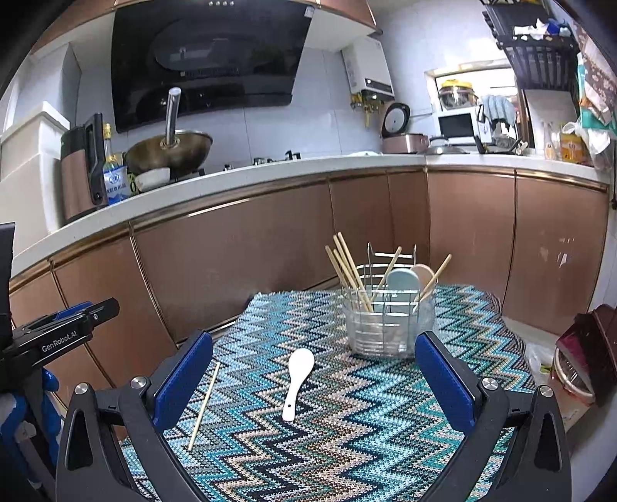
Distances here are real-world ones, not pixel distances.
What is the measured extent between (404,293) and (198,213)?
1.546 ft

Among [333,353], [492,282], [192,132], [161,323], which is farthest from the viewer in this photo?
[492,282]

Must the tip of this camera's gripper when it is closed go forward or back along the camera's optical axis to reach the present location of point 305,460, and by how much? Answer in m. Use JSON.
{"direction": "forward", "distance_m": 0.082}

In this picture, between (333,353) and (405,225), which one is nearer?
(333,353)

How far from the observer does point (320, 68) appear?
1.14 metres

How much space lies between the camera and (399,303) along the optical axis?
0.32 meters

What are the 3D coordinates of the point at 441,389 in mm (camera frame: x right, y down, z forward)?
(55, 54, 81)

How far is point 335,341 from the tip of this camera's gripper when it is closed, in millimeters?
314

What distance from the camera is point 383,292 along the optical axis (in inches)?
12.88

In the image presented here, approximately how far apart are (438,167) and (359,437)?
108.5 centimetres

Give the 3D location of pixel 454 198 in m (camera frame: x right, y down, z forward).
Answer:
(0.637, -0.295, 0.919)

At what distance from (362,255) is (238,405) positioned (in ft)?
2.18

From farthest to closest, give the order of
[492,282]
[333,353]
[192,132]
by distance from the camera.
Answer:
[492,282]
[192,132]
[333,353]

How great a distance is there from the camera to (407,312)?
12.62 inches

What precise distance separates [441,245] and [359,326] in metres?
0.92

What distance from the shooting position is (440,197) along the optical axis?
0.98 meters

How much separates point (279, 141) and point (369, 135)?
699 millimetres

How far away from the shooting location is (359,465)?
194 mm

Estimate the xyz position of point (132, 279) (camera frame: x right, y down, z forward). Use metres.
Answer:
(-0.426, 0.038, 0.442)

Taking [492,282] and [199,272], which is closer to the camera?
[199,272]

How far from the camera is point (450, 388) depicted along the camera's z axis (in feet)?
0.24

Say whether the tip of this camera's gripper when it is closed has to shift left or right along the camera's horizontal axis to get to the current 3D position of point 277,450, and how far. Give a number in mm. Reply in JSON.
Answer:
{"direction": "left", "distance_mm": 47}

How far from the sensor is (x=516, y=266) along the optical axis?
29.18 inches

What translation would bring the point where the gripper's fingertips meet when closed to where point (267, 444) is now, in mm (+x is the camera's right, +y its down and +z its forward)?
(-61, 196, 108)

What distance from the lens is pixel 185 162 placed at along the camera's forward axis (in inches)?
24.82

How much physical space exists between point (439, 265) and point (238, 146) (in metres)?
1.17

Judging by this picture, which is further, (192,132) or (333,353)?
(192,132)
